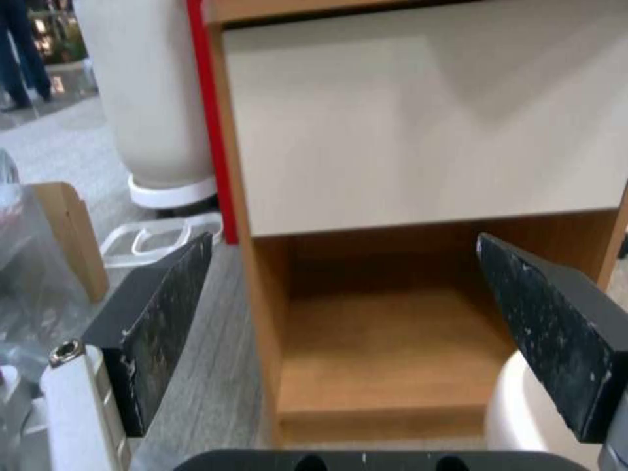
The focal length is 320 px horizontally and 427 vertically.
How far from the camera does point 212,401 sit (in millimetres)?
540

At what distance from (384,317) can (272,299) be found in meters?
0.21

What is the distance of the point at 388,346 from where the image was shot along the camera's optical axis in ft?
1.63

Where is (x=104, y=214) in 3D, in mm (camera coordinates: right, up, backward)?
(-748, 58, -1127)

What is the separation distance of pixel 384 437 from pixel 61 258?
60.6 cm

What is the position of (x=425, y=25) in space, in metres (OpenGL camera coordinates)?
(0.087, 0.124, -0.250)

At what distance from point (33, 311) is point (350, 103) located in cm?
65.4

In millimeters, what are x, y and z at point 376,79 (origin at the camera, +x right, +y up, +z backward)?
(51, 99, -268)

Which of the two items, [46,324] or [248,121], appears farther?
[46,324]

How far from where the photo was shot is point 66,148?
1.83 meters

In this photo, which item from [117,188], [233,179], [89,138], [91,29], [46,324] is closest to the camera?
[233,179]

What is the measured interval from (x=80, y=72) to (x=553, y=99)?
15.174 feet

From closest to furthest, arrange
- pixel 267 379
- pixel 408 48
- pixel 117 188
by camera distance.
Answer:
pixel 408 48 < pixel 267 379 < pixel 117 188

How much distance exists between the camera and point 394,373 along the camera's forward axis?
461mm

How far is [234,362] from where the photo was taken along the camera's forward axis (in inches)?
23.49

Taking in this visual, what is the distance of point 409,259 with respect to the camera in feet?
2.18

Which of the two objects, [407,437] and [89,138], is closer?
[407,437]

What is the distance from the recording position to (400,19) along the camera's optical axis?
0.25 metres

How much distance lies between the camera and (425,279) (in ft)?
2.00

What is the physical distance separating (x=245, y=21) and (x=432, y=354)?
0.42 m

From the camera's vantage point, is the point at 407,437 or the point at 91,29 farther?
the point at 91,29

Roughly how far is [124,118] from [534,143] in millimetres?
949

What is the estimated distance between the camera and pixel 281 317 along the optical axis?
49.8cm
